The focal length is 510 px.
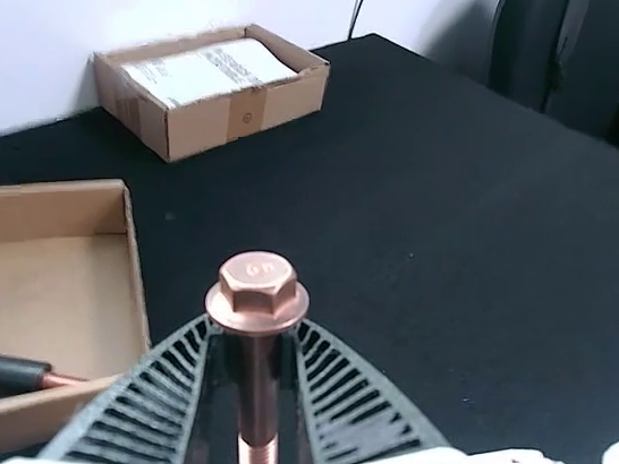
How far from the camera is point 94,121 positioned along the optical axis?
45.4cm

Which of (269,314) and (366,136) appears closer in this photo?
(269,314)

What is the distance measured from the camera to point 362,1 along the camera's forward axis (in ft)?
2.205

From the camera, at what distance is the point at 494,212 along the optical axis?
0.463 metres

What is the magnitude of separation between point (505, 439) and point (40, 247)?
0.299 m

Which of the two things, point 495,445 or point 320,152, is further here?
point 320,152

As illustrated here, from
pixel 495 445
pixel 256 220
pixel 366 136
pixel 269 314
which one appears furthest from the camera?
pixel 366 136

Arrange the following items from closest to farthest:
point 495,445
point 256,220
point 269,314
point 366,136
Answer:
point 269,314
point 495,445
point 256,220
point 366,136

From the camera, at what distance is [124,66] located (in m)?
0.462

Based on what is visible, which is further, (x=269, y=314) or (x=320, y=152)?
(x=320, y=152)

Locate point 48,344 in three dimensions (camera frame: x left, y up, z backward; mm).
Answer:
(139, -60, -272)

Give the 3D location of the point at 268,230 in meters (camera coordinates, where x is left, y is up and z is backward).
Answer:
(0.031, 0.001, -0.388)

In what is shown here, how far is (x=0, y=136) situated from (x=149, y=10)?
17.1cm

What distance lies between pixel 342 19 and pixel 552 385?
530 millimetres

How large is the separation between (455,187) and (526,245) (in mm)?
84

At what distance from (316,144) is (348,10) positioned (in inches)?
11.15

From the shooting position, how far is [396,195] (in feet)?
1.494

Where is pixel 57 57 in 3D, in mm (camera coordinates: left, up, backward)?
(210, 146, -430)

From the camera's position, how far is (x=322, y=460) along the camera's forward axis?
8.1 cm

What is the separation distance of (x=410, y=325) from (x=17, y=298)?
0.789 ft

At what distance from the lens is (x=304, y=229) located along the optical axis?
39.8 cm

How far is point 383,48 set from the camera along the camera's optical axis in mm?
725

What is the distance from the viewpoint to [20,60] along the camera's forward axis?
0.410m
